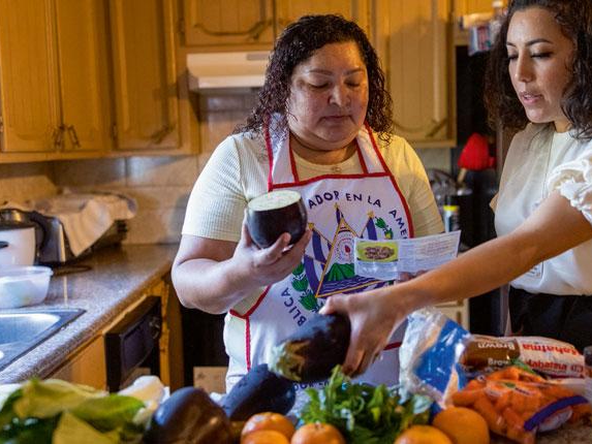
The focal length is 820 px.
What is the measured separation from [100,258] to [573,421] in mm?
2629

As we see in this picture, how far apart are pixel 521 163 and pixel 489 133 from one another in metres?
1.84

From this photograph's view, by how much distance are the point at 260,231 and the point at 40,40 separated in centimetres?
195

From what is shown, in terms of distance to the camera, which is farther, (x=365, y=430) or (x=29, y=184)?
(x=29, y=184)

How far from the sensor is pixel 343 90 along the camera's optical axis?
1.56m

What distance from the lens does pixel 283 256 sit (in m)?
1.24

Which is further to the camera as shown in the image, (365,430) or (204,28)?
(204,28)

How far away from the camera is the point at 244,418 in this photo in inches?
44.4

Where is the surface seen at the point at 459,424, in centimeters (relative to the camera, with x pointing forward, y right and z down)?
(107, 21, 26)

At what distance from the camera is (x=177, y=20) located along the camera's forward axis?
3.51m

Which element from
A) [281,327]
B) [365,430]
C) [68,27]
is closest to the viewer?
[365,430]

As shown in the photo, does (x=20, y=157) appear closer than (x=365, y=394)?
No

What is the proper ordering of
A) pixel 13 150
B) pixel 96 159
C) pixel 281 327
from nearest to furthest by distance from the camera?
pixel 281 327 → pixel 13 150 → pixel 96 159

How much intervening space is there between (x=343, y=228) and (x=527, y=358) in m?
0.46

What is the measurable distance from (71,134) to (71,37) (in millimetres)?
380

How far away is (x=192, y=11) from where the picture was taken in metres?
3.50

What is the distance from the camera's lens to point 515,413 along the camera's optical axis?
1117mm

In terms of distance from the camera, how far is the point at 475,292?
1287 millimetres

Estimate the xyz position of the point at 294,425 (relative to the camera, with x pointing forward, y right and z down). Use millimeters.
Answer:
(1137, -1, 282)

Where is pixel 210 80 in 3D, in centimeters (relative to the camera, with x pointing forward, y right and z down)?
(333, -35, -57)

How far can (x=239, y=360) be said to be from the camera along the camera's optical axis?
1635mm

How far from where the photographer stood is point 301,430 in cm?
102

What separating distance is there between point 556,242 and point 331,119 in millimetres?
492
